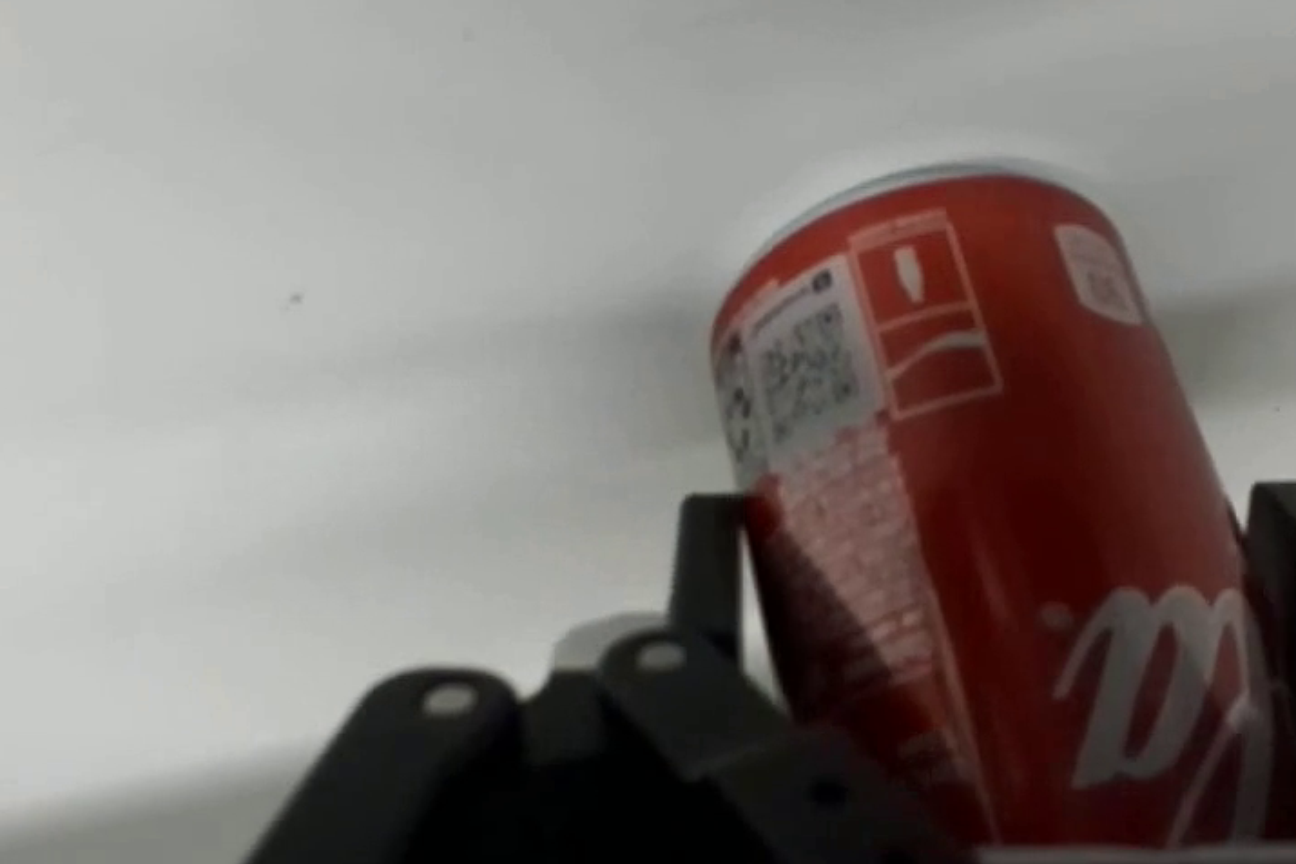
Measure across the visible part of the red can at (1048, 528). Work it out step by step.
True size ≈ 5.5 cm
Opposite edges: (767, 624), (1215, 472)
Size in the image = √((1215 - 767)² + (624 - 472)²) = 473 px
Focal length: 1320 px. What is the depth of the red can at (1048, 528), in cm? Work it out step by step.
Depth = focal length × true size / size in the image = 1320 × 5.5 / 473 = 15.3 cm
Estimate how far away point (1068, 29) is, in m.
0.144
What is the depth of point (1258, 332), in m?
0.208
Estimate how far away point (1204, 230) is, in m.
0.182
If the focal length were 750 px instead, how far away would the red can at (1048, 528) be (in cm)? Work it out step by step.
Depth = focal length × true size / size in the image = 750 × 5.5 / 473 = 8.7 cm
